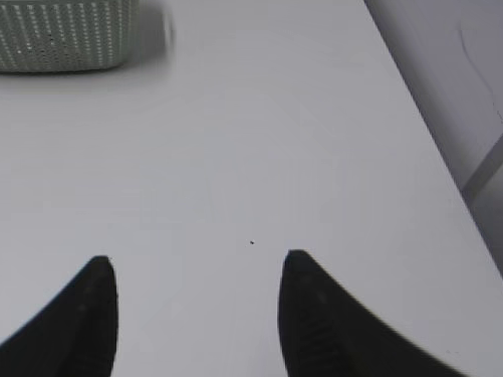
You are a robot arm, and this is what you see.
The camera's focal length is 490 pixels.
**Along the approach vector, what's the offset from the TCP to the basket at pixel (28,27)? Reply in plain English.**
376 mm more.

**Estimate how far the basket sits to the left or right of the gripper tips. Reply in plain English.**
Estimate: 150 mm left.

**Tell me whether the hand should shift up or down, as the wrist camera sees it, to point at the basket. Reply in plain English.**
The answer is up.

